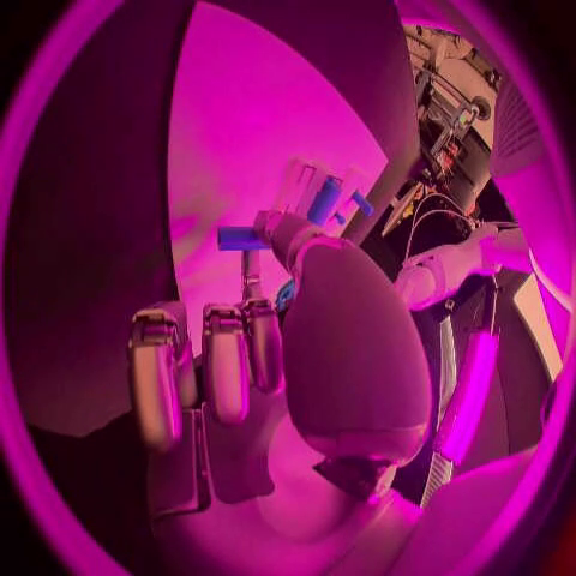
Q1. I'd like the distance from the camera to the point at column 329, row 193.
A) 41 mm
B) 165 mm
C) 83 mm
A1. B

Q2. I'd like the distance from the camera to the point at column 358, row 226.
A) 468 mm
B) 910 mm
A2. A

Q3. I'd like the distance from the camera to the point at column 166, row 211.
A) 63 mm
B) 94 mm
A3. B

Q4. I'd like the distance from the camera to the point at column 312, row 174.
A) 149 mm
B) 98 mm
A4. A

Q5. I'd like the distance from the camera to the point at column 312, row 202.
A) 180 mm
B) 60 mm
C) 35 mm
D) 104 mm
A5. A

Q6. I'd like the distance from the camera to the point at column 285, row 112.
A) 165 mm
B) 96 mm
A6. B

